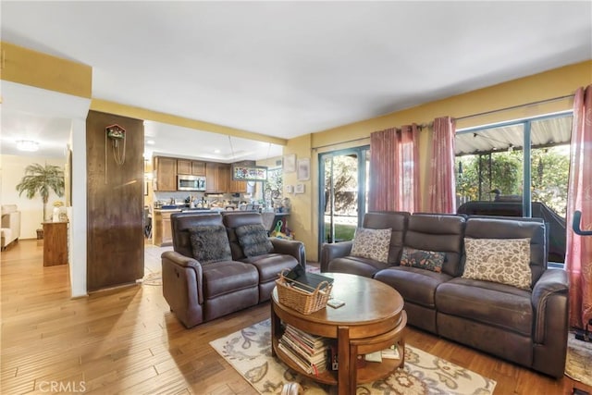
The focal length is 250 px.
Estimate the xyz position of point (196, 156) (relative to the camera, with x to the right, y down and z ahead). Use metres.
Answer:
(-2.91, -1.19, 7.30)

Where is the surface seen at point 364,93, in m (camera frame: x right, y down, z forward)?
(0.89, -1.34, 3.22)

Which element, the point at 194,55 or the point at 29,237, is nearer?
the point at 194,55

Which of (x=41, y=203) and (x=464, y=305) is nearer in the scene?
(x=464, y=305)

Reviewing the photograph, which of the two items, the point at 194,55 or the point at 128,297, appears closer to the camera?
the point at 194,55

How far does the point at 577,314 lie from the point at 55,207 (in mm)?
8529

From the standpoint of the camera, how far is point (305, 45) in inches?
86.5

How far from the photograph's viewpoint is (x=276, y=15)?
1.83m

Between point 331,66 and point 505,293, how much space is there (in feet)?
8.30

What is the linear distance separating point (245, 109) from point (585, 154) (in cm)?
387

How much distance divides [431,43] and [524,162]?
1.87 metres

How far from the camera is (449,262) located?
2.62 meters

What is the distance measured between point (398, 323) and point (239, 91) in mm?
2959

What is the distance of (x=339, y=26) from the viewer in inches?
77.0

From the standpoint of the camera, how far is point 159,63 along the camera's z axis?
8.11ft

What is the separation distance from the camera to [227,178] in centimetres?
821

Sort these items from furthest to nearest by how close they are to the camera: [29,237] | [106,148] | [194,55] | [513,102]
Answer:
[29,237], [106,148], [513,102], [194,55]

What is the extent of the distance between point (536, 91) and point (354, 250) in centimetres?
263

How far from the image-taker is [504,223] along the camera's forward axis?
247 cm

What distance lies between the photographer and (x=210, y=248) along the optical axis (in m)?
2.91

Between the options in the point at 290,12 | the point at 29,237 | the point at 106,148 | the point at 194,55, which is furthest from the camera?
the point at 29,237

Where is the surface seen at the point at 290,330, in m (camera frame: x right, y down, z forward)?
(-0.04, 0.96, 1.79)

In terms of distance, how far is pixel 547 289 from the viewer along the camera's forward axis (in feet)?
5.73
